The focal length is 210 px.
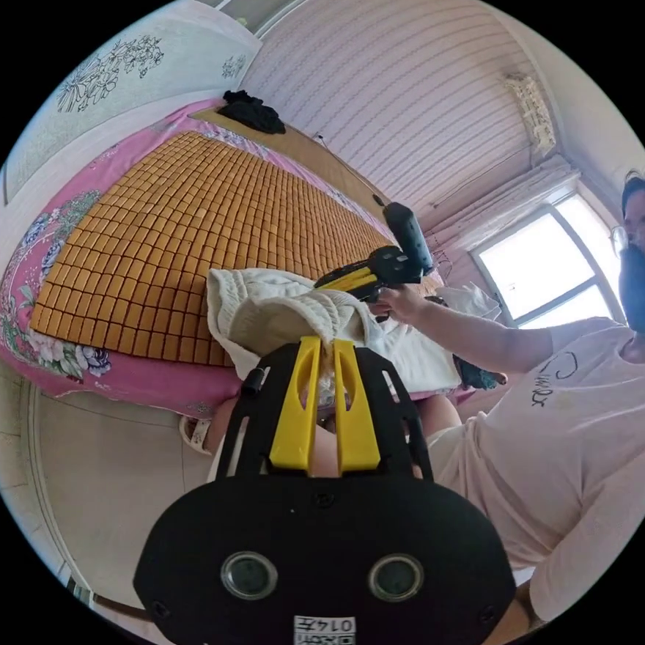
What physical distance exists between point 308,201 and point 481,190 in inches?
90.59

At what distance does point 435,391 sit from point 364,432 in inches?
33.10

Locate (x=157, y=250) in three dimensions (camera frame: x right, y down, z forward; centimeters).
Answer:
(-31.3, -14.1, 30.9)

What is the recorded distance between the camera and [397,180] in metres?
1.838

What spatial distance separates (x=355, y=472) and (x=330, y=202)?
1.041 m

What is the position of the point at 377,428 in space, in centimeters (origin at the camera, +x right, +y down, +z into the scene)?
(2.0, 3.9, 6.7)

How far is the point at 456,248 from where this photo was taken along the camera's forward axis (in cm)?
214.6

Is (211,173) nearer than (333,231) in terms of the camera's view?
Yes

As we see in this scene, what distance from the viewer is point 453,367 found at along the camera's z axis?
94.5 centimetres

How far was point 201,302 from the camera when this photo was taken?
332 millimetres

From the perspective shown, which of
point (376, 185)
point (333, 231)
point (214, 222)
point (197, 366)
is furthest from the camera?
point (376, 185)

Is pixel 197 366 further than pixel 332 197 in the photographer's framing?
No

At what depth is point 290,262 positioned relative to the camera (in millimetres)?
520

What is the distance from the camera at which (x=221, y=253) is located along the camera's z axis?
1.310ft

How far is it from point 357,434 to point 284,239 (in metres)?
0.569

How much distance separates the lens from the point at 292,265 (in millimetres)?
518

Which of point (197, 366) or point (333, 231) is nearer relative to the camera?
point (197, 366)

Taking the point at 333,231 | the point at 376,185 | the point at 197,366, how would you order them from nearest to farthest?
the point at 197,366
the point at 333,231
the point at 376,185

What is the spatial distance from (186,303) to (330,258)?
0.465m

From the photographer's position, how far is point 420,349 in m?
0.759

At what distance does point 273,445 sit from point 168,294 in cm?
35.2

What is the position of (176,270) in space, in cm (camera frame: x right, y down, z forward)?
(-27.0, -10.0, 32.2)

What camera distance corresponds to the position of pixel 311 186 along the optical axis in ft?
2.758
